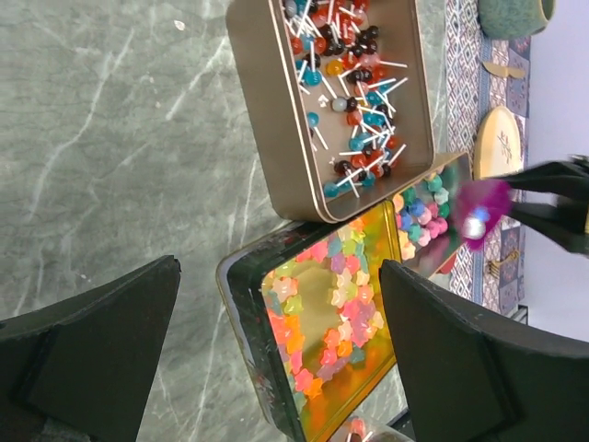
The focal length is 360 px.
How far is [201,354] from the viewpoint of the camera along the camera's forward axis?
0.276 metres

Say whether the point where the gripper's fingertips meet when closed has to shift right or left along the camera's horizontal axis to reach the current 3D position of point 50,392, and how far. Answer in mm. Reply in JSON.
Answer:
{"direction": "left", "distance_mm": 43}

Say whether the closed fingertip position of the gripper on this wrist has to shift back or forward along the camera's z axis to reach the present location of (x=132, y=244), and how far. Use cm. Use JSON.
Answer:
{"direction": "forward", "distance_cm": 8.7}

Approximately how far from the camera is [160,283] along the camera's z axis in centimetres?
12.9

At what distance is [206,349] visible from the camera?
0.915ft

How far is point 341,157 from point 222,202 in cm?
14.4

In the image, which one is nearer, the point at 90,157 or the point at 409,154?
the point at 90,157

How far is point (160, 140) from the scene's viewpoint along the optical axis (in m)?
0.244

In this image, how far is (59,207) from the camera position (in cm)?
20.7

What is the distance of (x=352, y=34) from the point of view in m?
0.349

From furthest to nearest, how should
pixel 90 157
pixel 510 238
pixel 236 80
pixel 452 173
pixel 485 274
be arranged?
1. pixel 510 238
2. pixel 485 274
3. pixel 452 173
4. pixel 236 80
5. pixel 90 157

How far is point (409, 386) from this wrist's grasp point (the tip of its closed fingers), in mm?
66

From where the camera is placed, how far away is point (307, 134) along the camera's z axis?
257mm

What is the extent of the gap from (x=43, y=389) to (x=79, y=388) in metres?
0.013

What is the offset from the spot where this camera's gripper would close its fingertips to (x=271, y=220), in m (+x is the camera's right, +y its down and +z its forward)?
(-0.013, -0.020, 0.165)

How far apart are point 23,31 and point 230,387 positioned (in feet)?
0.904

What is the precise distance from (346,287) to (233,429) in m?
0.168

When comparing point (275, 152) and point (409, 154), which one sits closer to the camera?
point (275, 152)

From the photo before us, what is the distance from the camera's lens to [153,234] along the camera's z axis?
0.245 metres

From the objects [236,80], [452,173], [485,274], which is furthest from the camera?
[485,274]

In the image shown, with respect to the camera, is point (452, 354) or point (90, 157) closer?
point (452, 354)

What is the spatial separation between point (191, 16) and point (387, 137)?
226mm

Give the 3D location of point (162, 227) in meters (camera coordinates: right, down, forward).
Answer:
(-0.091, 0.003, 0.249)

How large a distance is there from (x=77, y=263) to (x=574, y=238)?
1.360 feet

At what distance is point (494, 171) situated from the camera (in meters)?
0.638

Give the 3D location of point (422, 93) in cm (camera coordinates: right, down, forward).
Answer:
(13.3, -13.3, 36.8)

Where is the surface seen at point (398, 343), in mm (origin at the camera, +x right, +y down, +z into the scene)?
(37, 42, 124)
